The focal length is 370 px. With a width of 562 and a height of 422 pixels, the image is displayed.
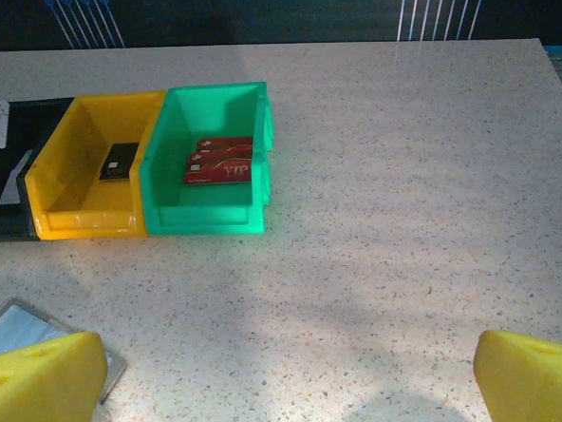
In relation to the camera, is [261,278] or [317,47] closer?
[261,278]

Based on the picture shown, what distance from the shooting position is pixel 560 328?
1.006 feet

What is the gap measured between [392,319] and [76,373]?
28.9 cm

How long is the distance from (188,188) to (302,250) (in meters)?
0.162

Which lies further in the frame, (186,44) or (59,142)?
(186,44)

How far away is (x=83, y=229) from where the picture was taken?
1.252 ft

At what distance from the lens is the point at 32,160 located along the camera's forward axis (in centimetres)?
39.6

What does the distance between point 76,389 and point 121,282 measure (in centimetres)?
32.0

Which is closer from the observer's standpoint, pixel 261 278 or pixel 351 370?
pixel 351 370

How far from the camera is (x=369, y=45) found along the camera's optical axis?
0.612m

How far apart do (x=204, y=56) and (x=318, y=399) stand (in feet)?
1.862

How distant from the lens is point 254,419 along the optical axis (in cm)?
28.9

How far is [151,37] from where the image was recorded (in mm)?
681

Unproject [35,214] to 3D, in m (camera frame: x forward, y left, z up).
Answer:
(0.383, 0.254, -0.004)

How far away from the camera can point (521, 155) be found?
429 millimetres

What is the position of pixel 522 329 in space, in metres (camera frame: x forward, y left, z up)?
(0.309, -0.204, -0.100)

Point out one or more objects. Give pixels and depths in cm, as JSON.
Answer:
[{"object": "green bin", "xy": [206, 213], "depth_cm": 36.7}]

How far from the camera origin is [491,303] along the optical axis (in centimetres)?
32.5
